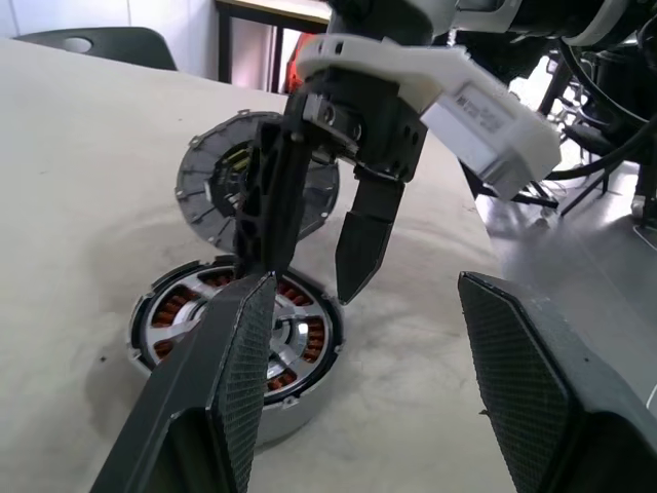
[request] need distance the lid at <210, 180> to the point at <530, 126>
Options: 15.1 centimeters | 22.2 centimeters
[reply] 15.1 centimeters
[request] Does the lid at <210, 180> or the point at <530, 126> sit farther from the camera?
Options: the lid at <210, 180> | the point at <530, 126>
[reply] the lid at <210, 180>
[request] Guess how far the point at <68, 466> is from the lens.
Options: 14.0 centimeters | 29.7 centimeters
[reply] 14.0 centimeters
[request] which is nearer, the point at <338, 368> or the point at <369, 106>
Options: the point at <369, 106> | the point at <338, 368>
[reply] the point at <369, 106>
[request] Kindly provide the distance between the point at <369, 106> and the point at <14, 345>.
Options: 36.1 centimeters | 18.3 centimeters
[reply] 18.3 centimeters
